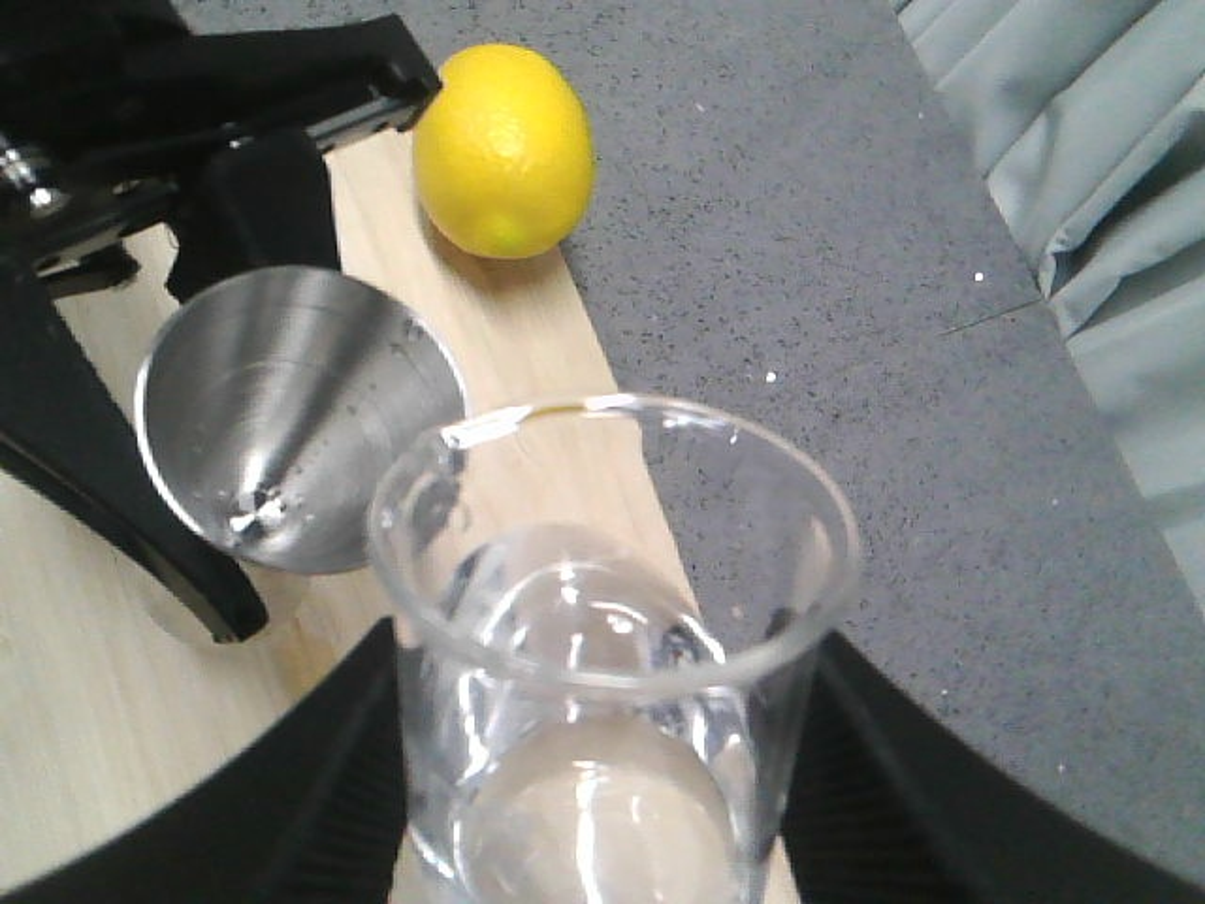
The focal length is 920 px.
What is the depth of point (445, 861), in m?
0.118
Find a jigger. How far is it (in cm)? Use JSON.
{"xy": [283, 390], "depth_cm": 14.3}
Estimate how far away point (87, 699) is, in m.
0.256
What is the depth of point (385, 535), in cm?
9.8
